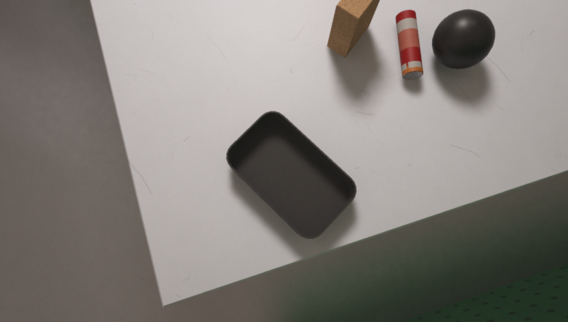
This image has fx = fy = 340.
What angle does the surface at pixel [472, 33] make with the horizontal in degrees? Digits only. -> 22
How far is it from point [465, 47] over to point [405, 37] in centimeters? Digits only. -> 6.0
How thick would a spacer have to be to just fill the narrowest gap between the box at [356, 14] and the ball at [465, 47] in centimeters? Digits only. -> 6.4
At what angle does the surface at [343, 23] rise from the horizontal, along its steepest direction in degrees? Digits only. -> 90
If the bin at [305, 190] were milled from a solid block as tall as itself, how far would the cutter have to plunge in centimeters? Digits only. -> 2.2
